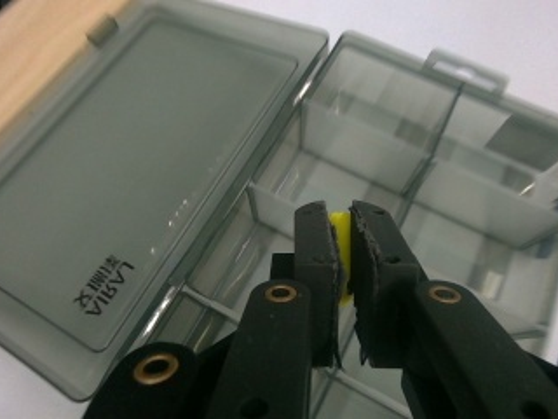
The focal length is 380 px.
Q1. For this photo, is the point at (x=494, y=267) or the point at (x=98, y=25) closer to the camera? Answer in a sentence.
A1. The closer one is the point at (x=494, y=267).

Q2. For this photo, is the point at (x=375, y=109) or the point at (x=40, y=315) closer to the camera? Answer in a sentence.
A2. The closer one is the point at (x=40, y=315).

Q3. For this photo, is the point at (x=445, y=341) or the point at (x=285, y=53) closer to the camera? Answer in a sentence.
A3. The closer one is the point at (x=445, y=341).

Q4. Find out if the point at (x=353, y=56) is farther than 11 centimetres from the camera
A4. Yes.

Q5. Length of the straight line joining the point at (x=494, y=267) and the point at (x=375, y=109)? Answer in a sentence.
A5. It's about 10.9 centimetres.

